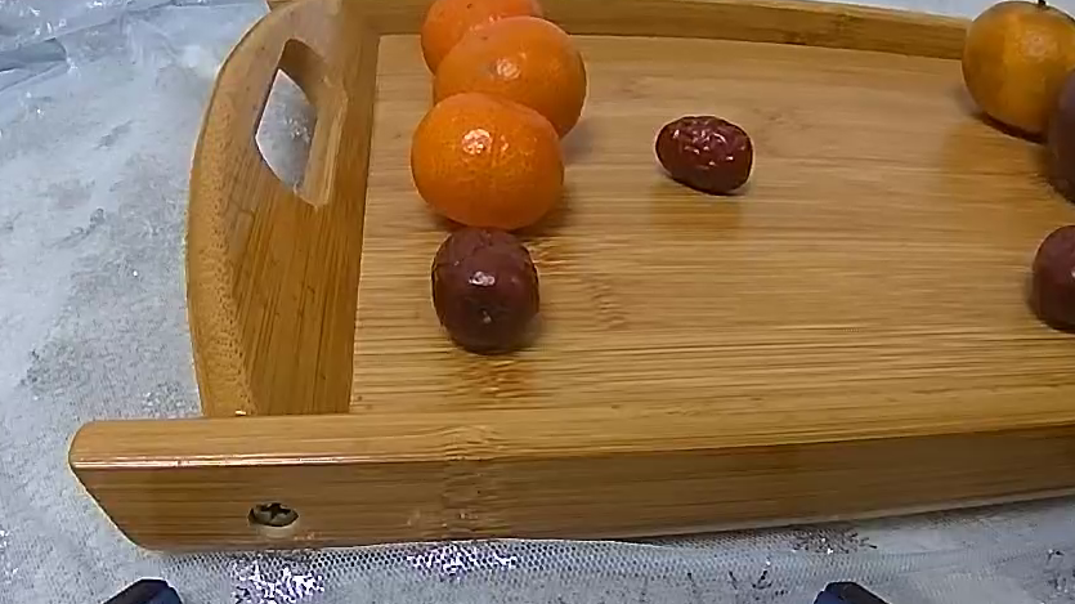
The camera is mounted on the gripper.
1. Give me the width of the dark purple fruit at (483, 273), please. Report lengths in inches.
A gripper closing on the dark purple fruit at (483, 273) needs an opening of about 0.8 in.
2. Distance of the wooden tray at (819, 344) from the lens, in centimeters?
The camera sees the wooden tray at (819, 344) at a depth of 20.1 cm.
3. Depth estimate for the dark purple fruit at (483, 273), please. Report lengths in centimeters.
The camera is separated from the dark purple fruit at (483, 273) by 18.7 cm.
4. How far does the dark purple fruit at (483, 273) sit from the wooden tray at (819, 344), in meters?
The dark purple fruit at (483, 273) lies at a distance from the wooden tray at (819, 344) of about 0.075 m.
